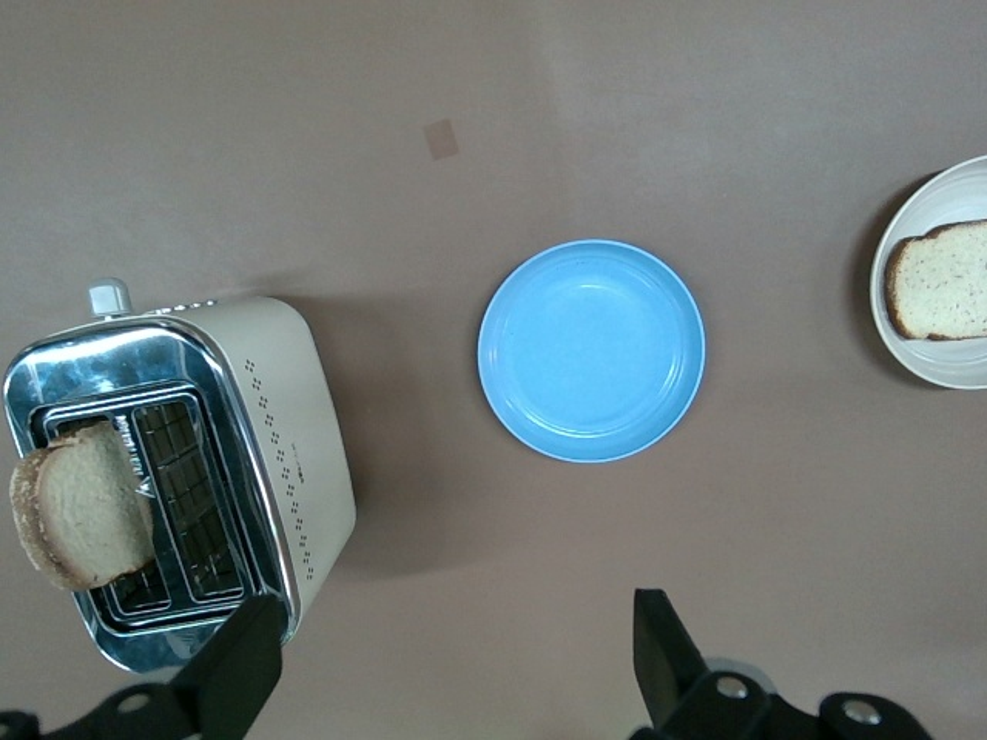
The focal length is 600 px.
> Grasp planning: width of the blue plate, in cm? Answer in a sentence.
The real width of the blue plate is roughly 19.9 cm.
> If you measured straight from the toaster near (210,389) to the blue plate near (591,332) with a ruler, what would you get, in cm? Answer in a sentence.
Measured in 3D, the distance from the toaster near (210,389) to the blue plate near (591,332) is 31.5 cm.
